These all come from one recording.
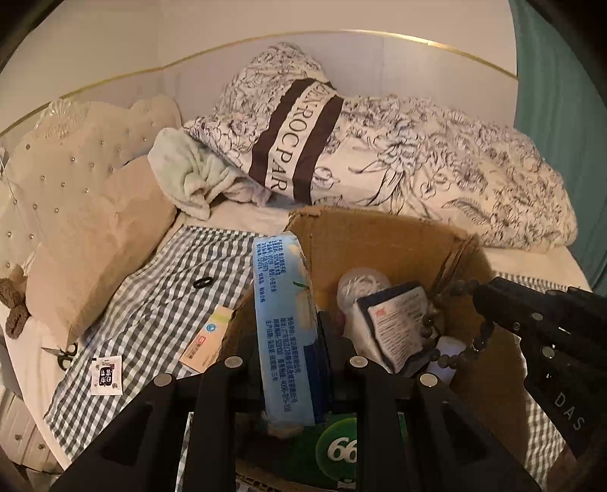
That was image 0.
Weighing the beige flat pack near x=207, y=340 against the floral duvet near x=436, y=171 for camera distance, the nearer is the beige flat pack.
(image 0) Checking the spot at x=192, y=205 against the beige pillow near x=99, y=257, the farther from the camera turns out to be the spot at x=192, y=205.
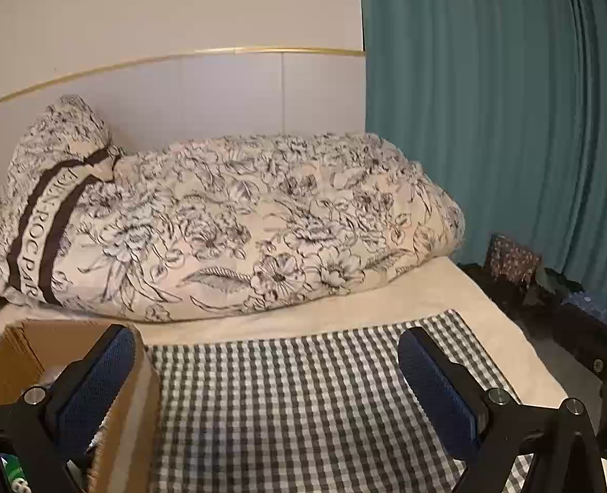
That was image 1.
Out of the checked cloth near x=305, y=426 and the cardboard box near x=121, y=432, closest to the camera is the cardboard box.
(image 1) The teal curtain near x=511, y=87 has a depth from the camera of 126.6 cm.
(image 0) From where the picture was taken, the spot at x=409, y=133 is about 39.9 cm away.
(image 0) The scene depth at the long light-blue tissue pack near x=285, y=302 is 7.6 cm.
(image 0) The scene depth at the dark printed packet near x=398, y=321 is 20.5 cm.
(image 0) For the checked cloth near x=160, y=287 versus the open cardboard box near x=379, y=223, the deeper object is the checked cloth.
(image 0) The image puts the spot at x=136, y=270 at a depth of 38.8 cm.
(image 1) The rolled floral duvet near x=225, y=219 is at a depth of 62.1 cm.
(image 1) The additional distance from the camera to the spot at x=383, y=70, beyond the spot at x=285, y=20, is 16.7 cm.
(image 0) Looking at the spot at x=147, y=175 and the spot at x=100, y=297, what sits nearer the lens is the spot at x=100, y=297.
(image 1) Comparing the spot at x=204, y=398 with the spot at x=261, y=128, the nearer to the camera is the spot at x=204, y=398.
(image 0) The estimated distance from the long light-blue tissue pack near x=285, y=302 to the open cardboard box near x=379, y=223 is 21.2 cm.
